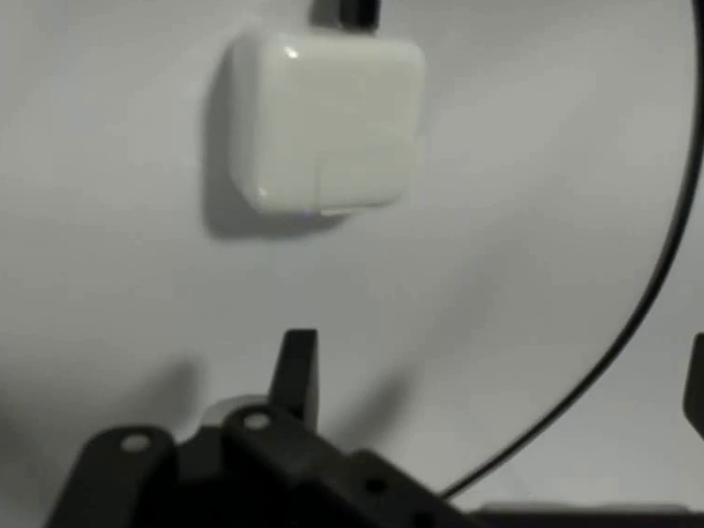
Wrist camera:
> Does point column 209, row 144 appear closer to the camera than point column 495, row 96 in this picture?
yes
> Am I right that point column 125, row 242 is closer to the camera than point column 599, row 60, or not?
yes
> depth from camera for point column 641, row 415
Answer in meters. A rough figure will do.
0.33 m
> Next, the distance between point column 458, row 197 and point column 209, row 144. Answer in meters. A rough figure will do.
0.09 m
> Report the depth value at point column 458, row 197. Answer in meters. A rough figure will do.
0.23 m
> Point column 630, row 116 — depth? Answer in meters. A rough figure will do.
0.25 m
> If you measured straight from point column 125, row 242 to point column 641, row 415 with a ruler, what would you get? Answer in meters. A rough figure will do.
0.26 m
